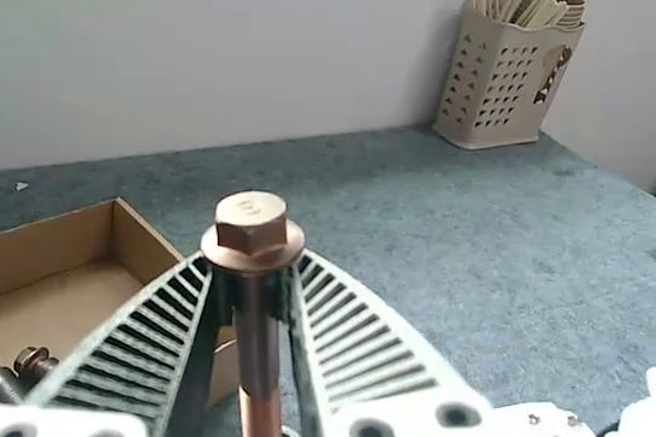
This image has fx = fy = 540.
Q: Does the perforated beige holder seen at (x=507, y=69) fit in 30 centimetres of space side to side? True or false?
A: true
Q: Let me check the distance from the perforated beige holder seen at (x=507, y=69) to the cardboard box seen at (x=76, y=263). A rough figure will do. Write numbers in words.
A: forty-nine centimetres
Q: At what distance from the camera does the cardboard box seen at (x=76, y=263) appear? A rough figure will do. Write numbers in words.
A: thirty-nine centimetres
